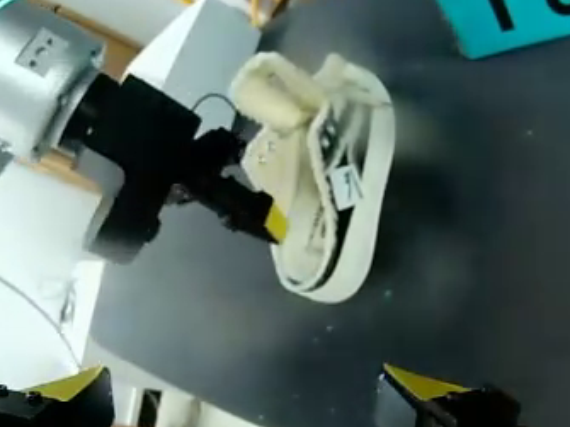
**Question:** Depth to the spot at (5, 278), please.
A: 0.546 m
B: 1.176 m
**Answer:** B

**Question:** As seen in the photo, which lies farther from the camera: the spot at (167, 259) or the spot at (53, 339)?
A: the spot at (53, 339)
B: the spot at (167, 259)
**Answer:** A

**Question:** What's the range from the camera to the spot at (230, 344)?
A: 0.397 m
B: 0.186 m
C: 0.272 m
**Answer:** A

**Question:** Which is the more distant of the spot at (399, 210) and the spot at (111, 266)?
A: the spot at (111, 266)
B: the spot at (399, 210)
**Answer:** A

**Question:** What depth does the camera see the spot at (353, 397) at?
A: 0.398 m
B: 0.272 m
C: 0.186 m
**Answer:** B

